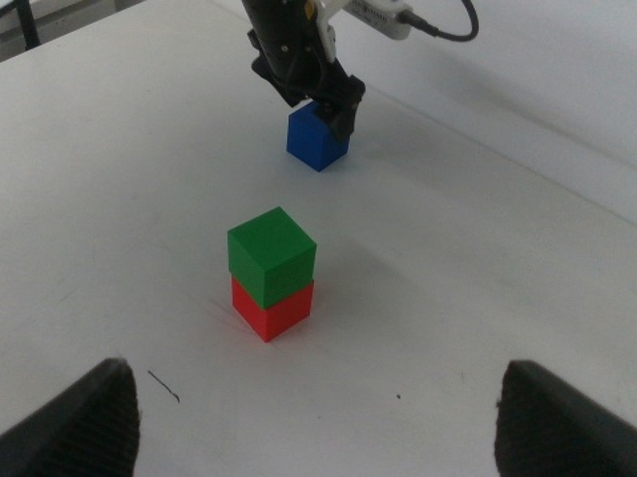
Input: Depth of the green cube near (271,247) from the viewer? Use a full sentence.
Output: The green cube near (271,247) is at a depth of 45.6 cm.
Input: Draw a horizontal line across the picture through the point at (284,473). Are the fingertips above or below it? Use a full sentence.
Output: In the picture, the fingertips are above the point at (284,473).
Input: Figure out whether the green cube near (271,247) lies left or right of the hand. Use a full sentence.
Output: The side of the gripper that the green cube near (271,247) is on is the left.
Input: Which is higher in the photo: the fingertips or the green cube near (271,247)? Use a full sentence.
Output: The green cube near (271,247) is higher in the photo.
